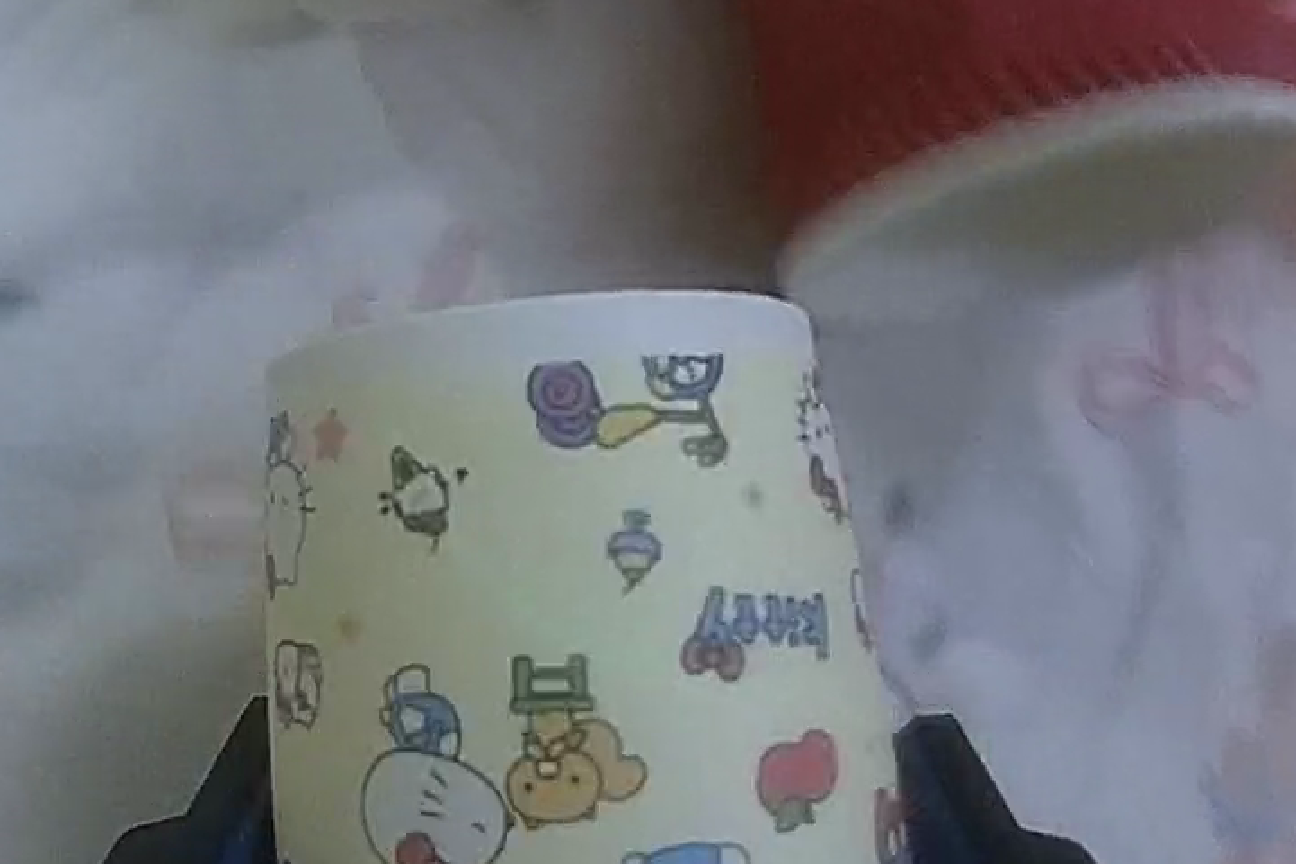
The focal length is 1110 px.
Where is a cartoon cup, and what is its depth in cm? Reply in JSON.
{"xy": [588, 816], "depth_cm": 7.6}
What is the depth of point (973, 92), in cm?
11.8
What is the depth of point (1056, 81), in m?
0.113
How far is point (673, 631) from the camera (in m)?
0.080
